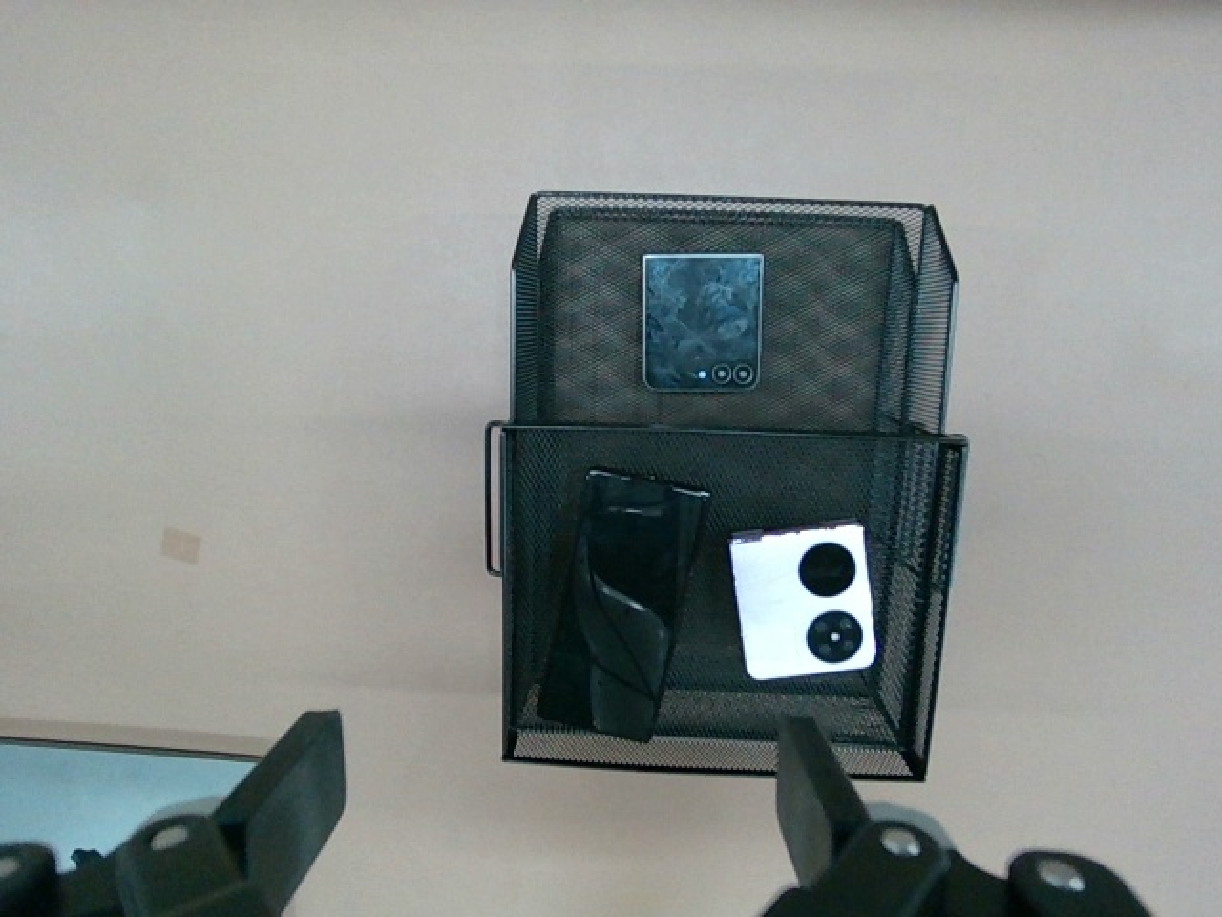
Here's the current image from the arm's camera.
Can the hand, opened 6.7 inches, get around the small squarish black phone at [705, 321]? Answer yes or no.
yes
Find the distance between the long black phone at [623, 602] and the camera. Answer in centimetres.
42.5 centimetres
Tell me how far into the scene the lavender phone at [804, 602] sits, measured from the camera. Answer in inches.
16.4 inches
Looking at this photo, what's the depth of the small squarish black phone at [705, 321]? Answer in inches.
19.1 inches
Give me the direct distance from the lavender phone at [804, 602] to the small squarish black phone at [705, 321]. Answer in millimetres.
191 millimetres
